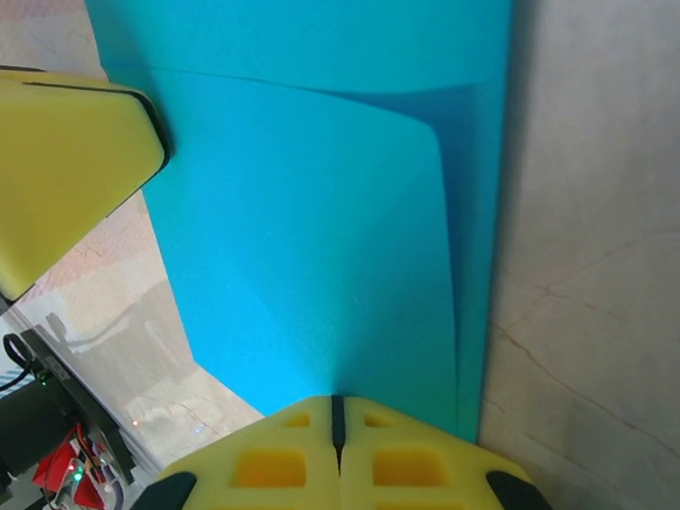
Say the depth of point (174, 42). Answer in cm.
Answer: 7.9 centimetres
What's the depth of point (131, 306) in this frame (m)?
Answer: 0.172 metres
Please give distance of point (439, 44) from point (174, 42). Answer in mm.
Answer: 53 millimetres
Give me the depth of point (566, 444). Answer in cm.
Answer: 6.1 centimetres
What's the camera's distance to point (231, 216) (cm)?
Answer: 9.2 centimetres
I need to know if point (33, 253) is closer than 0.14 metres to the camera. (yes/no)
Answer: yes
